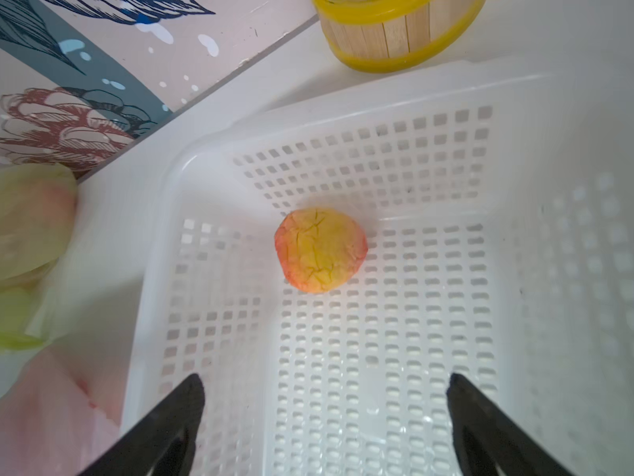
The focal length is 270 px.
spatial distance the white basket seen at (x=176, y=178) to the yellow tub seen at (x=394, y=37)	20.3 cm.
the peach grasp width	6.7 cm.
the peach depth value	18.3 cm.
